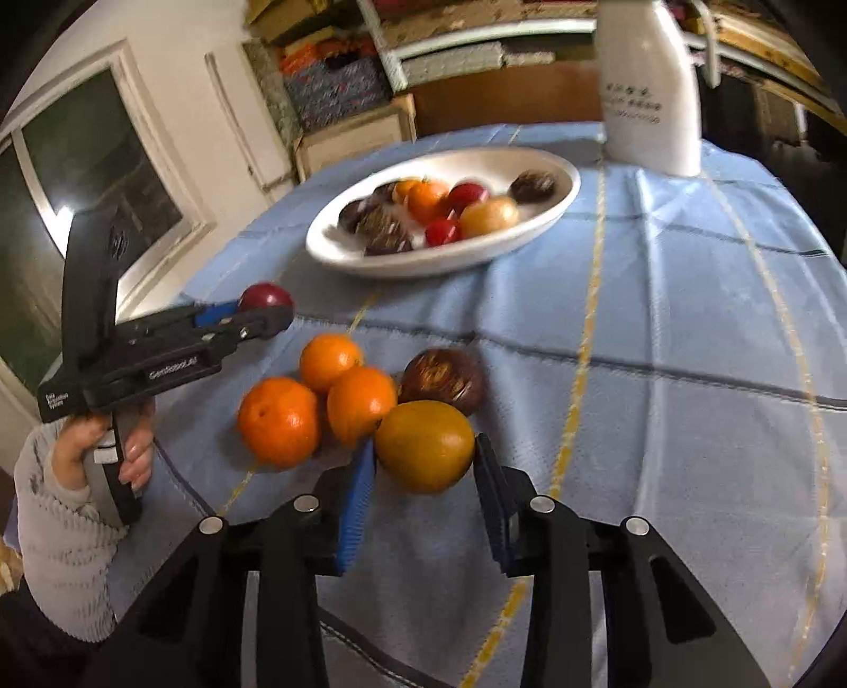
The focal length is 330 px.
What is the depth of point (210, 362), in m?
0.141
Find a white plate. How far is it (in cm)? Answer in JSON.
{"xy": [495, 168], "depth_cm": 32.2}
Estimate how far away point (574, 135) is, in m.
0.412
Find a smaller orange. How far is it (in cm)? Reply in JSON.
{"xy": [363, 395], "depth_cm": 14.2}
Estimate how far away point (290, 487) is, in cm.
15.2
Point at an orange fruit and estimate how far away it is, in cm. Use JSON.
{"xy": [278, 414], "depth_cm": 14.1}
